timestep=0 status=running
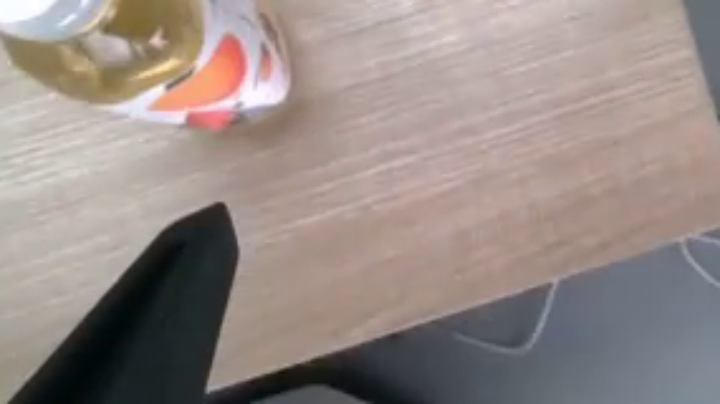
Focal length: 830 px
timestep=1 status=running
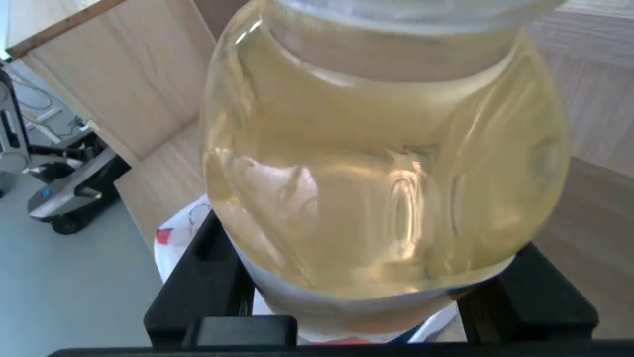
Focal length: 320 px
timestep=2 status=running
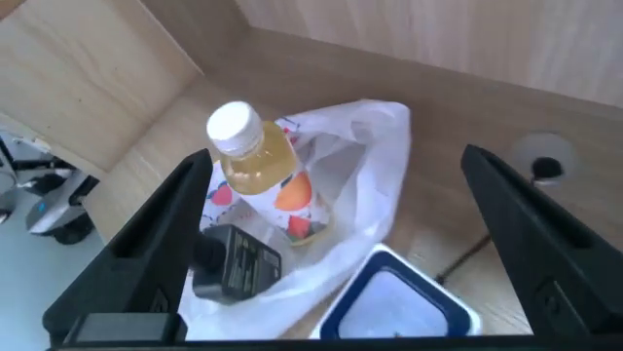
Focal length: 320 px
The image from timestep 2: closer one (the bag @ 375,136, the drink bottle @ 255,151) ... The drink bottle
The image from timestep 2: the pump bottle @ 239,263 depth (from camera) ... 28.6 cm
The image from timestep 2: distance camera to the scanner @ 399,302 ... 23.7 cm
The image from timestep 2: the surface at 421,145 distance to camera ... 37.7 cm
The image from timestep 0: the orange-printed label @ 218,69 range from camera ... 31.8 cm
